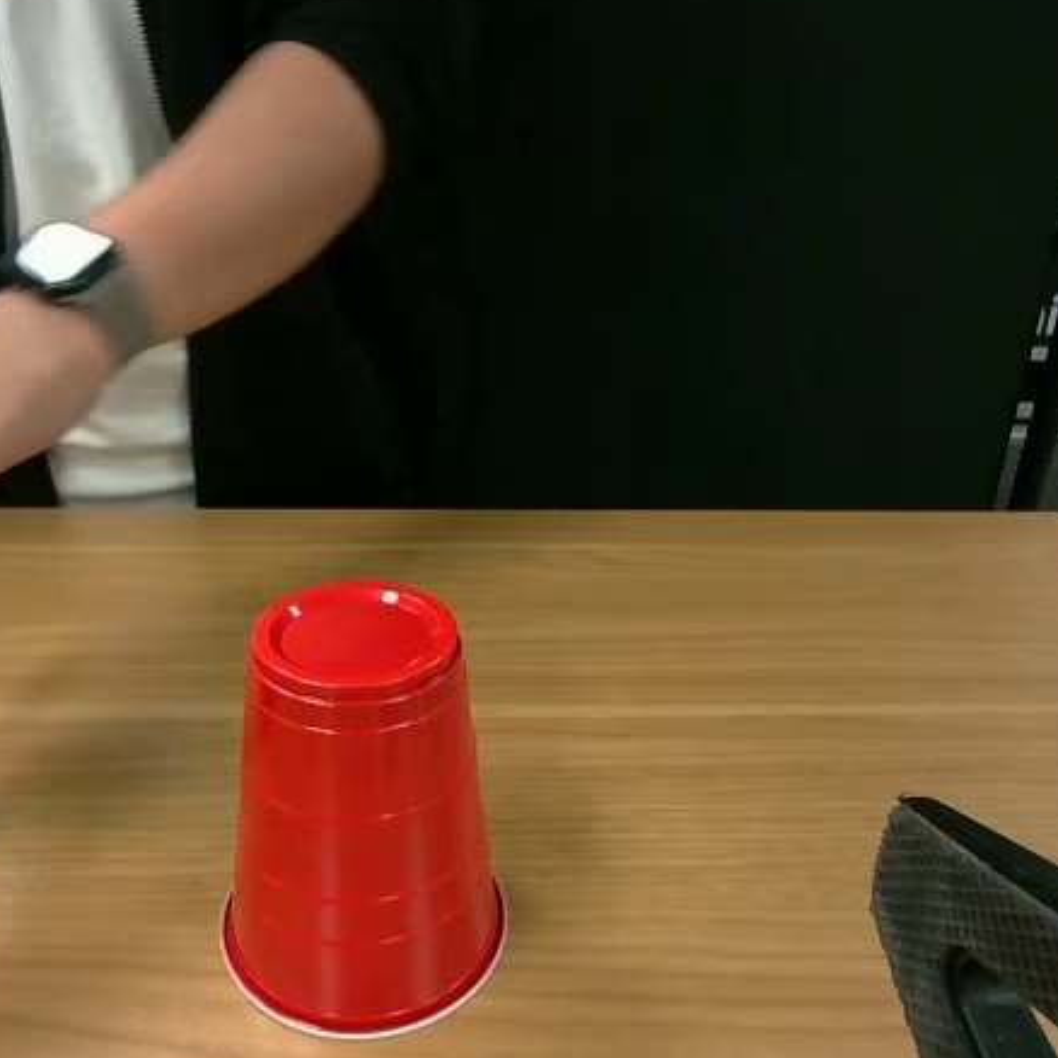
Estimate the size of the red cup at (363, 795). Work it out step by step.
True size: about 13.7 cm
Opposite edges: (363, 585), (363, 1037)
Apparent size = 1037 - 585 = 452 px
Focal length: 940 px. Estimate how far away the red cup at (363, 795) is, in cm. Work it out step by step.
Distance = focal length * true size / apparent size = 940 * 13.7 / 452 = 28.5 cm
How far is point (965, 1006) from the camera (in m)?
0.080
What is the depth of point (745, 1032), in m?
0.281
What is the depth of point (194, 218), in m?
0.394
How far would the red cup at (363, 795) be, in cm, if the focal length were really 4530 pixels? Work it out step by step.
Distance = focal length * true size / apparent size = 4530 * 13.7 / 452 = 137.3 cm
